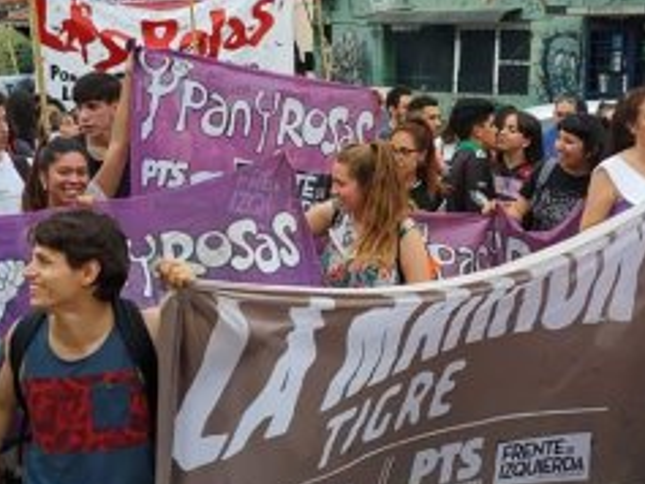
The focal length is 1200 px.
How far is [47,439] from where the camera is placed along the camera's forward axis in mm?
2996

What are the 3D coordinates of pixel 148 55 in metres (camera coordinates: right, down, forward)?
(-0.84, -0.90, 5.78)

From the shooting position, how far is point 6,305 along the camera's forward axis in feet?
15.9

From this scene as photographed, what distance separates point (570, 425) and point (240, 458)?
1.61m

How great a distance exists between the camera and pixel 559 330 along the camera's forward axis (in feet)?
13.8

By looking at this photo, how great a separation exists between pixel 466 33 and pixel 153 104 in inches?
733

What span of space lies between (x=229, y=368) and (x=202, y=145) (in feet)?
9.84

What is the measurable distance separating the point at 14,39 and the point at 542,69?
16268 mm

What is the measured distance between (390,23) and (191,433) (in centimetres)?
2282

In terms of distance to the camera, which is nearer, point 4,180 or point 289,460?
point 289,460

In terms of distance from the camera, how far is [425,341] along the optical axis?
3.78 metres

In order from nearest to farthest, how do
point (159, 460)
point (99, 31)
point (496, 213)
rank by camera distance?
point (159, 460), point (496, 213), point (99, 31)

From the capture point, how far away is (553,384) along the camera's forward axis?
4.31 meters

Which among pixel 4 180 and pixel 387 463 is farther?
pixel 4 180

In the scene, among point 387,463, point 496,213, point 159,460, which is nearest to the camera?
point 159,460

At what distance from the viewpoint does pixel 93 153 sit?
20.0ft

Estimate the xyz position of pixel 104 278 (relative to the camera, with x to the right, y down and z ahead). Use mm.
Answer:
(-534, 90, 2968)

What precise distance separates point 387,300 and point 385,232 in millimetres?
811

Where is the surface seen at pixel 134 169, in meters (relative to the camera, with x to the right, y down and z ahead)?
(-0.89, -0.34, 5.73)

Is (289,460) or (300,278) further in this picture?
(300,278)

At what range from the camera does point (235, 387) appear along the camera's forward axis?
3.21 m

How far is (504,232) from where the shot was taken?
5.74 metres

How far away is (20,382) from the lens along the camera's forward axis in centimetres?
305
